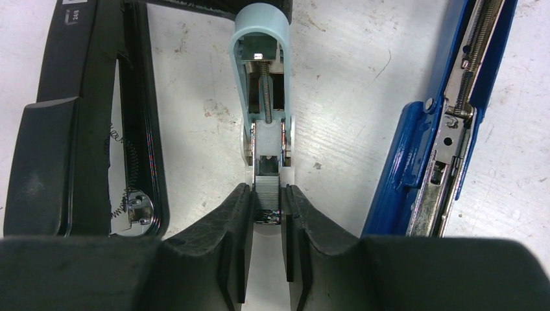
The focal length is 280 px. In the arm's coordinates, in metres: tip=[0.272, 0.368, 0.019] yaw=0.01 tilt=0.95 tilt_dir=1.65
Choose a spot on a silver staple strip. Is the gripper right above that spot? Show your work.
Silver staple strip: at (266, 184)
Going straight down, the gripper lands at: (267, 189)
Error right in the image: about 0.000 m
Error up in the image: about 0.003 m
Image right, in the arm's axes = (cos(yaw), sin(yaw)) = (cos(0.01), sin(0.01)) = (1.000, 0.010)
Image up, in the arm's axes = (-sin(yaw), cos(yaw)) = (-0.010, 1.000)
Move = error right * image right + error up * image up = 0.000 * (1.000, 0.010) + 0.003 * (-0.010, 1.000) = (0.000, 0.003) m
Goal = tip + move = (0.272, 0.368) + (0.000, 0.003) = (0.272, 0.371) m
Length of the move = sqrt(0.000^2 + 0.003^2) = 0.003 m
Lined up (within 0.02 m)? 0.003 < 0.02, so yes
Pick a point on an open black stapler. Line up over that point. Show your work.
Open black stapler: at (65, 129)
Going straight down, the gripper lands at: (267, 189)
Error right in the image: about -0.075 m
Error up in the image: about 0.026 m
Image right, in the arm's axes = (cos(yaw), sin(yaw)) = (cos(0.01), sin(0.01)) = (1.000, 0.010)
Image up, in the arm's axes = (-sin(yaw), cos(yaw)) = (-0.010, 1.000)
Move = error right * image right + error up * image up = -0.075 * (1.000, 0.010) + 0.026 * (-0.010, 1.000) = (-0.075, 0.025) m
Goal = tip + move = (0.272, 0.368) + (-0.075, 0.025) = (0.197, 0.393) m
Length of the move = sqrt((-0.075)^2 + 0.025^2) = 0.079 m
Lined up to begin with (within 0.02 m)? 0.079 >= 0.02, so no
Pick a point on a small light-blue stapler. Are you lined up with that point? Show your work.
Small light-blue stapler: at (261, 39)
Going straight down, the gripper lands at: (267, 189)
Error right in the image: about 0.004 m
Error up in the image: about 0.059 m
Image right, in the arm's axes = (cos(yaw), sin(yaw)) = (cos(0.01), sin(0.01)) = (1.000, 0.010)
Image up, in the arm's axes = (-sin(yaw), cos(yaw)) = (-0.010, 1.000)
Move = error right * image right + error up * image up = 0.004 * (1.000, 0.010) + 0.059 * (-0.010, 1.000) = (0.003, 0.059) m
Goal = tip + move = (0.272, 0.368) + (0.003, 0.059) = (0.275, 0.427) m
Length of the move = sqrt(0.003^2 + 0.059^2) = 0.059 m
Lined up (within 0.02 m)? 0.059 >= 0.02, so no
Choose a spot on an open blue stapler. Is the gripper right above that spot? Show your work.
Open blue stapler: at (448, 129)
Going straight down, the gripper lands at: (267, 189)
Error right in the image: about 0.087 m
Error up in the image: about 0.029 m
Image right, in the arm's axes = (cos(yaw), sin(yaw)) = (cos(0.01), sin(0.01)) = (1.000, 0.010)
Image up, in the arm's axes = (-sin(yaw), cos(yaw)) = (-0.010, 1.000)
Move = error right * image right + error up * image up = 0.087 * (1.000, 0.010) + 0.029 * (-0.010, 1.000) = (0.087, 0.030) m
Goal = tip + move = (0.272, 0.368) + (0.087, 0.030) = (0.359, 0.398) m
Length of the move = sqrt(0.087^2 + 0.030^2) = 0.092 m
Lined up (within 0.02 m)? 0.092 >= 0.02, so no
